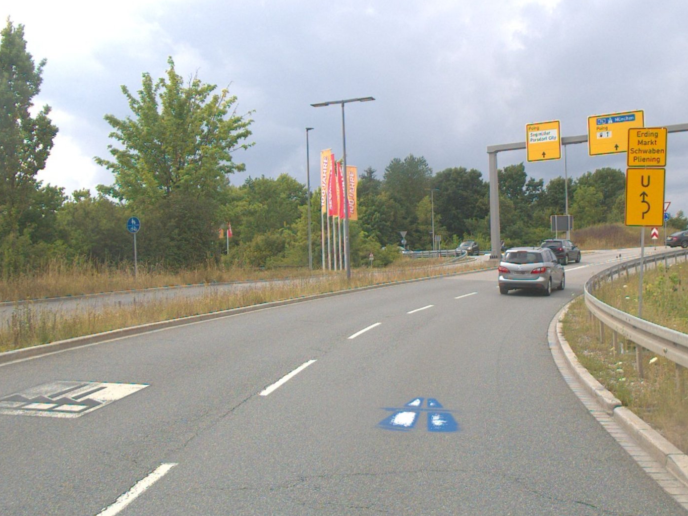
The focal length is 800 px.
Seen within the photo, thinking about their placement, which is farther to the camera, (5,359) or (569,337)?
(569,337)

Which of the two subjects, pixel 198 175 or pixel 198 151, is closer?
pixel 198 175

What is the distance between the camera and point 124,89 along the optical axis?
40.9 metres

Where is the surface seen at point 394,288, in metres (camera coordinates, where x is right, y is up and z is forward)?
(1.86, -1.07, 29.46)

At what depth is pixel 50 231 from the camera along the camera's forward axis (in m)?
34.8

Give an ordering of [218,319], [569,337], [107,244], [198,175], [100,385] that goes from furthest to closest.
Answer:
[198,175] → [107,244] → [218,319] → [569,337] → [100,385]

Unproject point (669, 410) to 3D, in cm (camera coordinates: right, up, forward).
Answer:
(309, -137, 748)

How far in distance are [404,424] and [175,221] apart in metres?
30.9

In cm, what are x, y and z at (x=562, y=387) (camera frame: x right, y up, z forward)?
(266, -151, 965)

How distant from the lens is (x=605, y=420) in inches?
302

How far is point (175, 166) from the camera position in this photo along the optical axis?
130 ft

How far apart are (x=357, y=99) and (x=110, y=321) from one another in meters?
17.0

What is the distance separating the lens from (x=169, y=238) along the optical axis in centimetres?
3752

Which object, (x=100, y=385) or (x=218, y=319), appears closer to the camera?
(x=100, y=385)

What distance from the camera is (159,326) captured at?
15.4m

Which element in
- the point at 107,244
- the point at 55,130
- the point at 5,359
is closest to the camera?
the point at 5,359

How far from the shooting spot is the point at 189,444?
6.60m

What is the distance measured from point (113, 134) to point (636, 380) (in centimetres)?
3513

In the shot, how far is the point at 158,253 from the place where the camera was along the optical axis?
119 ft

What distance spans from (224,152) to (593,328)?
28.7m

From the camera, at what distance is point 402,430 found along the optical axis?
7081mm

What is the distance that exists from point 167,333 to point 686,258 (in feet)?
115

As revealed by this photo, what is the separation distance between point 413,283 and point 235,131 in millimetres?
13925
